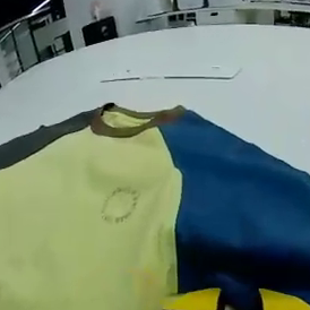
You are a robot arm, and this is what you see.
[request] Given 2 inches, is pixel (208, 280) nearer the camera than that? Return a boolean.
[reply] false
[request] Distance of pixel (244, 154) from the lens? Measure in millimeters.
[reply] 189 millimeters
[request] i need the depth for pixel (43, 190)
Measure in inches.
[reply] 9.4 inches
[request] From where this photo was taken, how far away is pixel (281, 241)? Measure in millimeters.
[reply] 109 millimeters
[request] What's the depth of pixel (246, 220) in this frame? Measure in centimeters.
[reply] 13.2 centimeters
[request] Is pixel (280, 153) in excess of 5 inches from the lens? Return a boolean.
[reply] true
